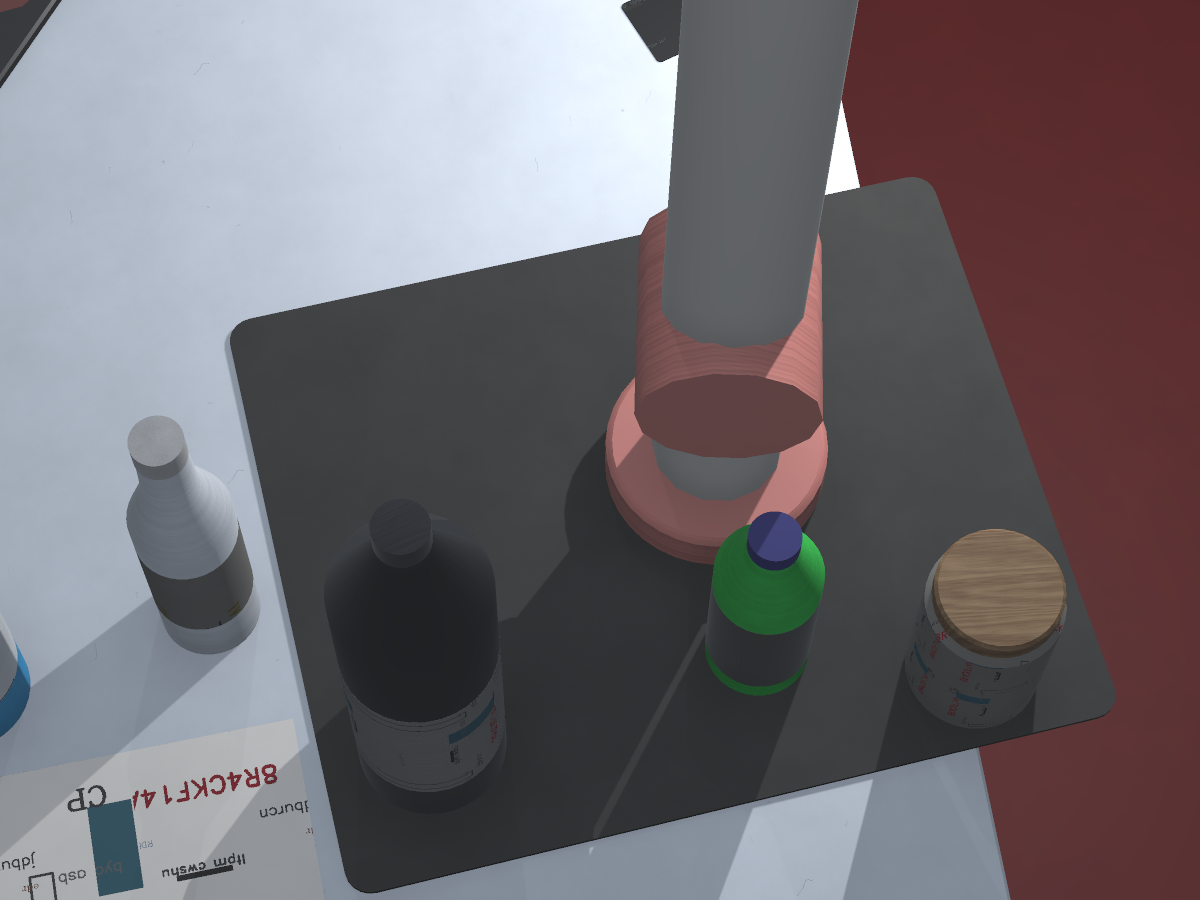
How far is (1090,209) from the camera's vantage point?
2492 millimetres

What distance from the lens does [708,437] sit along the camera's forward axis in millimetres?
1463

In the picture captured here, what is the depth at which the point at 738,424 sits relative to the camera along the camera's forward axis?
1.45 meters

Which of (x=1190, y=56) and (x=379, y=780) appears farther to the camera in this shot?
(x=1190, y=56)

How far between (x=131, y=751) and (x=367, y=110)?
1.534ft

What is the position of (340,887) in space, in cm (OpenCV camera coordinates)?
(-15.0, 25.3, 150.9)

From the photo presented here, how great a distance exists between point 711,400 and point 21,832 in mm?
481

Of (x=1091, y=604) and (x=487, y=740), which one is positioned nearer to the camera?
(x=487, y=740)

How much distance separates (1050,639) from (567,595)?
0.985ft

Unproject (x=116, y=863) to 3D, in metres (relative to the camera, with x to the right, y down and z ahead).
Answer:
(-0.281, 0.240, 1.514)

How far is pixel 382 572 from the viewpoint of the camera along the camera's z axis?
4.212 ft

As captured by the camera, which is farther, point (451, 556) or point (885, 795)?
point (885, 795)

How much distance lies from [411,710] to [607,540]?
0.27 metres

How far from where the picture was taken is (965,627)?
56.92 inches

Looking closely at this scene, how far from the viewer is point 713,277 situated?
1.34 metres

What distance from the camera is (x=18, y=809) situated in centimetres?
152.8

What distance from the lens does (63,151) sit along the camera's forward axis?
1727 mm
